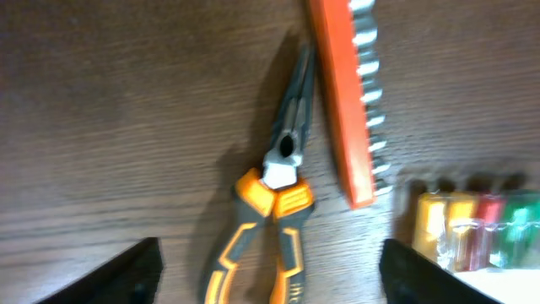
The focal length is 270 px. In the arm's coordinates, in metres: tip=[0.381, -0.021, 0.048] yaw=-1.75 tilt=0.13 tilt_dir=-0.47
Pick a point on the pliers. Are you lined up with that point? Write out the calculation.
Pliers: pixel (272, 191)
Where the gripper would land: (264, 200)
Offset right in the image ≈ 0.003 m
Offset up in the image ≈ 0.004 m
Image right, in the arm's axes = (cos(yaw), sin(yaw)) = (cos(-1.75), sin(-1.75)) = (-0.178, -0.984)
Image up, in the arm's axes = (-sin(yaw), cos(yaw)) = (0.984, -0.178)
Move = offset right × image right + offset up × image up = 0.003 × (-0.178, -0.984) + 0.004 × (0.984, -0.178) = (0.003, -0.004) m
Goal = tip + move = (0.381, -0.021) + (0.003, -0.004) = (0.384, -0.025) m
Length of the move = √(0.003² + (-0.004)²) = 0.005 m
Lined up (within 0.02 m)? 0.005 < 0.02, so yes
